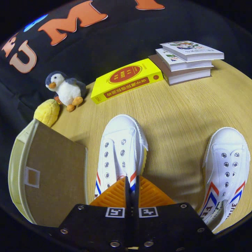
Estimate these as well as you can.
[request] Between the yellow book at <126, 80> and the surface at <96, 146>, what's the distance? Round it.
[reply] roughly 26 cm
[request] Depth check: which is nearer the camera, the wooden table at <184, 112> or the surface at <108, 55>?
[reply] The wooden table at <184, 112>.
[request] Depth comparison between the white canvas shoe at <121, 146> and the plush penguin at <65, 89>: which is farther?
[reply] The plush penguin.
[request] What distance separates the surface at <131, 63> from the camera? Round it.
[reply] That's 46 cm.
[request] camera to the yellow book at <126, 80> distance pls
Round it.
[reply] The depth is 36 cm.
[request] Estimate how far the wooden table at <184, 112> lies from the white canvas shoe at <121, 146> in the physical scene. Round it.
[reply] My estimate is 18 cm.
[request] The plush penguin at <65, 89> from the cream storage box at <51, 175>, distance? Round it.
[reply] Close to 41 cm.
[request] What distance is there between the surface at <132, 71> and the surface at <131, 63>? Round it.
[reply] The distance is about 11 cm.
